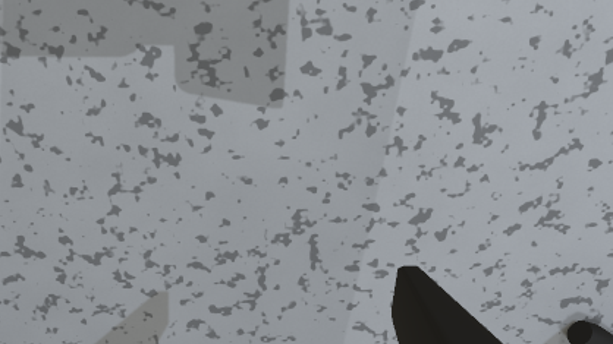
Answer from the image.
What's the spacing between the jaw tips and the surface at (242, 248)?
Answer: about 9 cm
